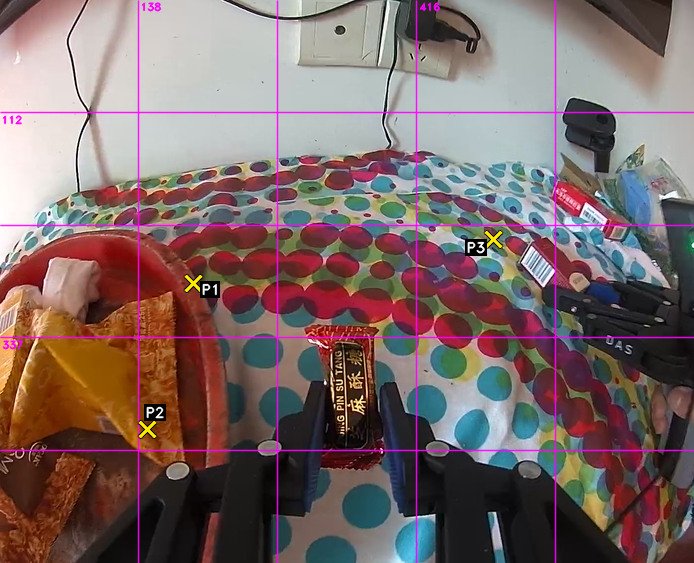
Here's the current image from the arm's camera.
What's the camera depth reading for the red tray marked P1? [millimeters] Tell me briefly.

Somewhere near 159 mm.

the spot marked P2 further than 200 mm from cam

no

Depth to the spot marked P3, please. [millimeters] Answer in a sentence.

It's roughly 266 mm from the lens.

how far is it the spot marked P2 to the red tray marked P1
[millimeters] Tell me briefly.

About 85 mm apart.

